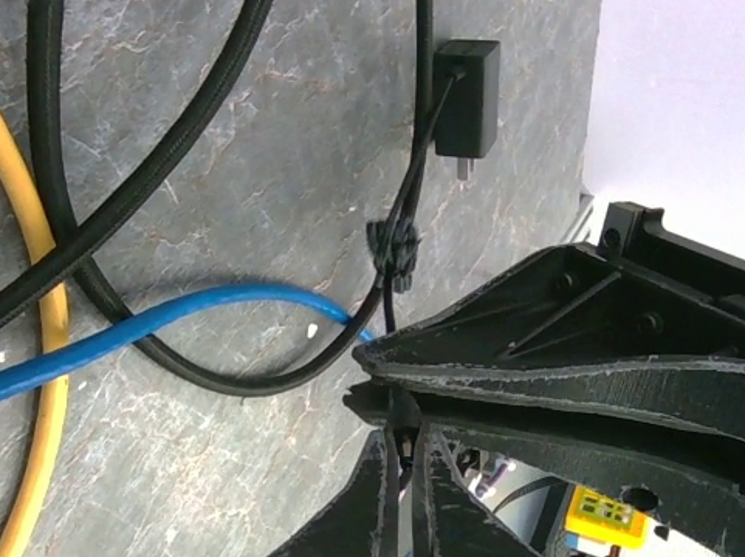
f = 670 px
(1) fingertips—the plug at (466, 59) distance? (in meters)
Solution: 0.232 meters
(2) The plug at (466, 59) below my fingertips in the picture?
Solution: no
